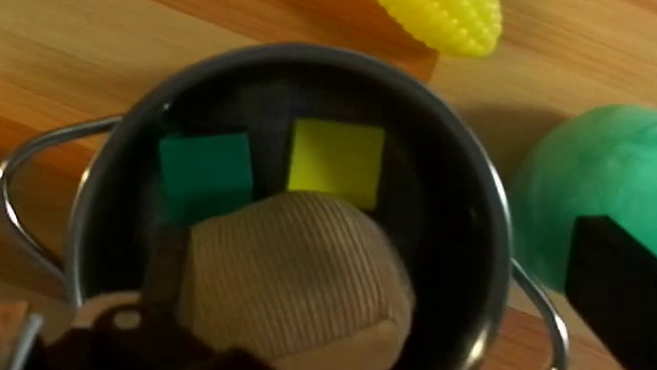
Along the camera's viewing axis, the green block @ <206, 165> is 22.0 cm out.
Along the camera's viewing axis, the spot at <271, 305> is 19.0 cm out.
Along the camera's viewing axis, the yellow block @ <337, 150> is 23.0 cm out.
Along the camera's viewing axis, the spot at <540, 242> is 24.2 cm out.
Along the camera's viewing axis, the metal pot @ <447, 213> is 22.7 cm out.
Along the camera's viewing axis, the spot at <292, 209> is 20.3 cm out.
